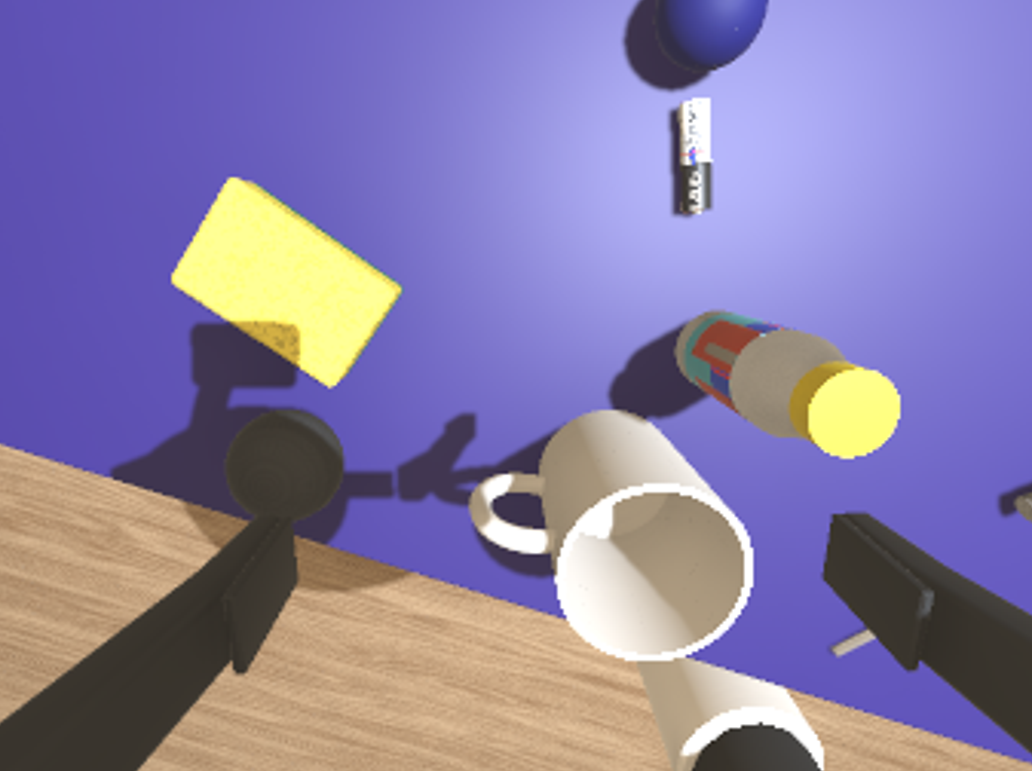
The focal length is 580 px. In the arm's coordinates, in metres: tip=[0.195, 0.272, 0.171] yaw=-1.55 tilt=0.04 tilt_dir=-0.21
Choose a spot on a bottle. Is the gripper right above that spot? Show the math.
Bottle: pixel (788, 383)
Spot straight below the gripper: (518, 348)
Gap right in the image ~ 0.092 m
Gap up in the image ~ 0.004 m
Image right, in the arm's axes = (cos(yaw), sin(yaw)) = (cos(-1.55), sin(-1.55)) = (0.021, -1.000)
Image up, in the arm's axes = (-sin(yaw), cos(yaw)) = (1.000, 0.021)
Move = gap right * image right + gap up * image up = 0.092 * (0.021, -1.000) + 0.004 * (1.000, 0.021) = (0.006, -0.092) m
Goal = tip + move = (0.195, 0.272) + (0.006, -0.092) = (0.201, 0.180) m
Distance to move = sqrt(0.006**2 + (-0.092)**2) = 0.092 m
Lined up (within 0.02 m)? 0.092 >= 0.02, so no
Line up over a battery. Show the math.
Battery: pixel (696, 154)
Spot straight below the gripper: (518, 348)
Gap right in the image ~ 0.084 m
Gap up in the image ~ 0.095 m
Image right, in the arm's axes = (cos(yaw), sin(yaw)) = (cos(-1.55), sin(-1.55)) = (0.021, -1.000)
Image up, in the arm's axes = (-sin(yaw), cos(yaw)) = (1.000, 0.021)
Move = gap right * image right + gap up * image up = 0.084 * (0.021, -1.000) + 0.095 * (1.000, 0.021) = (0.097, -0.082) m
Goal = tip + move = (0.195, 0.272) + (0.097, -0.082) = (0.292, 0.190) m
Distance to move = sqrt(0.097**2 + (-0.082)**2) = 0.127 m
Lined up before moving (within 0.02 m)? 0.127 >= 0.02, so no
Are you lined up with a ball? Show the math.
Ball: pixel (286, 466)
Spot straight below the gripper: (518, 348)
Gap right in the image ~ -0.109 m
Gap up in the image ~ -0.046 m
Image right, in the arm's axes = (cos(yaw), sin(yaw)) = (cos(-1.55), sin(-1.55)) = (0.021, -1.000)
Image up, in the arm's axes = (-sin(yaw), cos(yaw)) = (1.000, 0.021)
Move = gap right * image right + gap up * image up = -0.109 * (0.021, -1.000) + (-0.046) * (1.000, 0.021) = (-0.048, 0.108) m
Goal = tip + move = (0.195, 0.272) + (-0.048, 0.108) = (0.147, 0.380) m
Distance to move = sqrt((-0.048)**2 + 0.108**2) = 0.118 m
Lined up (within 0.02 m)? 0.118 >= 0.02, so no
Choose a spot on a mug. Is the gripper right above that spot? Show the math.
Mug: pixel (632, 552)
Spot straight below the gripper: (518, 348)
Gap right in the image ~ 0.061 m
Gap up in the image ~ -0.107 m
Image right, in the arm's axes = (cos(yaw), sin(yaw)) = (cos(-1.55), sin(-1.55)) = (0.021, -1.000)
Image up, in the arm's axes = (-sin(yaw), cos(yaw)) = (1.000, 0.021)
Move = gap right * image right + gap up * image up = 0.061 * (0.021, -1.000) + (-0.107) * (1.000, 0.021) = (-0.106, -0.063) m
Goal = tip + move = (0.195, 0.272) + (-0.106, -0.063) = (0.089, 0.209) m
Distance to move = sqrt((-0.106)**2 + (-0.063)**2) = 0.123 m
Lined up (within 0.02 m)? 0.123 >= 0.02, so no
